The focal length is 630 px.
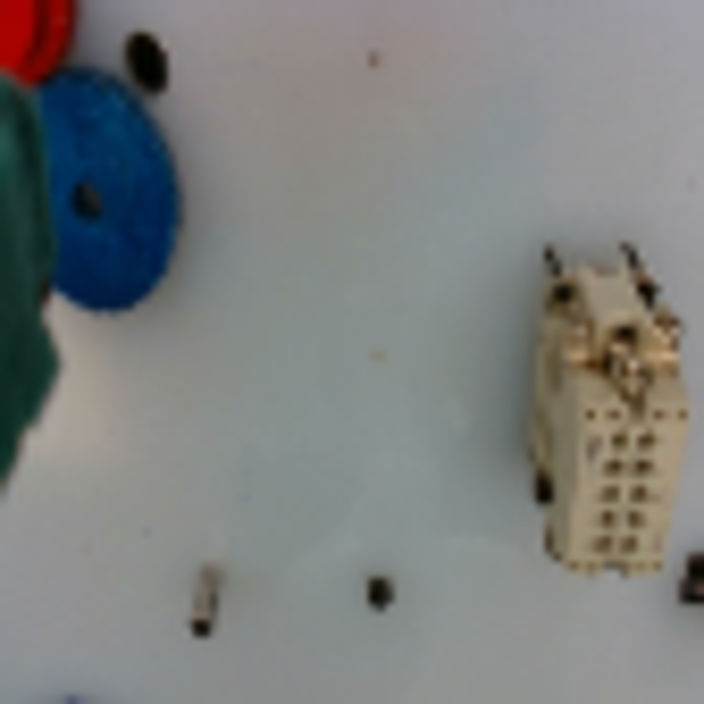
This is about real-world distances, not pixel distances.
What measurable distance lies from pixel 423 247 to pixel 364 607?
0.607 ft

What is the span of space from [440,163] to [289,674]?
283 millimetres

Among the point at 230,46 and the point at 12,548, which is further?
the point at 12,548

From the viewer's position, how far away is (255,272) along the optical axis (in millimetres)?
277

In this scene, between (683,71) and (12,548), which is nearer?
(683,71)

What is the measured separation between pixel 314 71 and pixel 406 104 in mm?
41

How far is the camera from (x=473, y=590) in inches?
11.87

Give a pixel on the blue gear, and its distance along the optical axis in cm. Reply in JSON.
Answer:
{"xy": [113, 213], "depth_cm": 27.0}

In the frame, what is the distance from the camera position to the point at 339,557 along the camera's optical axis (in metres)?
0.306

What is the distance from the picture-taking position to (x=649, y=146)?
247 mm

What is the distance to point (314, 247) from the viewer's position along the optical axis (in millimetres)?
270

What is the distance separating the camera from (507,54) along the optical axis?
0.791ft

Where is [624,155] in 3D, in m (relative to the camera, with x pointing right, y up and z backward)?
(0.113, 0.083, -0.249)

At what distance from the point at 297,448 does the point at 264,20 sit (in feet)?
0.627

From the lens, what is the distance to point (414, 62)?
24.4 centimetres

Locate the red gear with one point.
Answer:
[29,37]

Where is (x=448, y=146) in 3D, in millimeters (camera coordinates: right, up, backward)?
(38, 85, -253)

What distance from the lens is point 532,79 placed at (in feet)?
0.798
